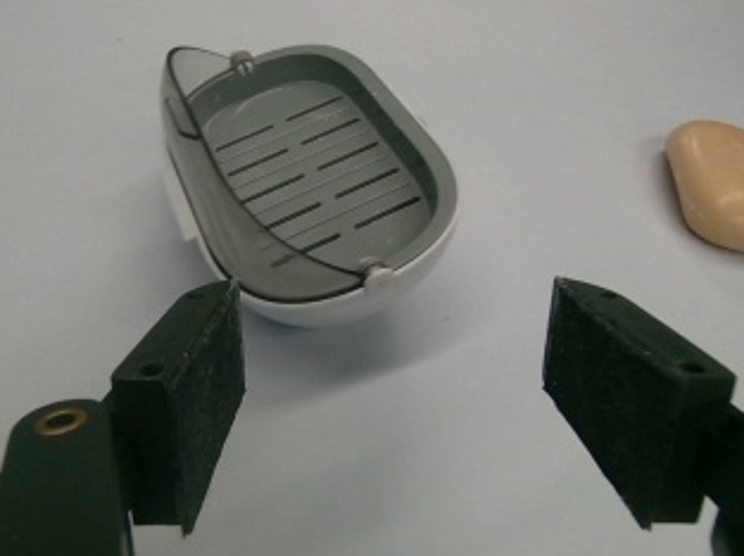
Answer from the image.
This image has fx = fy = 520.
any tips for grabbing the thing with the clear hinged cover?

Grip it gently by the sturdy outer body and avoid pulling on the thin clear cover or its hinges.

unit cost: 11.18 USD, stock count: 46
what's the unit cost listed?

The unit cost listed is 11.18 USD.

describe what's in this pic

A grey and white soap dish with a slotted tray and a see-through flip cover sits on a pale surface, with a tan, soap-like object at the right edge and two dark gripper jaws in the foreground.

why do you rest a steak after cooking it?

Resting lets the juices settle back into the meat so less runs out when you cut it.

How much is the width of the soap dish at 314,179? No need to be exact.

About 10 centimeters.

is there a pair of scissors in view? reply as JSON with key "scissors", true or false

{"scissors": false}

